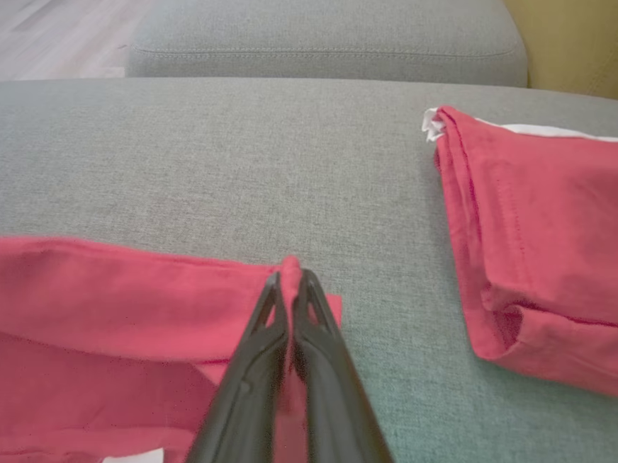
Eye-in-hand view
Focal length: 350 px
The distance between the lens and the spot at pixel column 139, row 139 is 9.7 inches.
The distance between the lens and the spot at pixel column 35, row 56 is 46.7 inches.
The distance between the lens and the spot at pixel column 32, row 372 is 5.5 inches.
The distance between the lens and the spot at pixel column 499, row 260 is 5.8 inches.
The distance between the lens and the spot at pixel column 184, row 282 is 5.9 inches.
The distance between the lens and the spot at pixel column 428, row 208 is 8.3 inches.
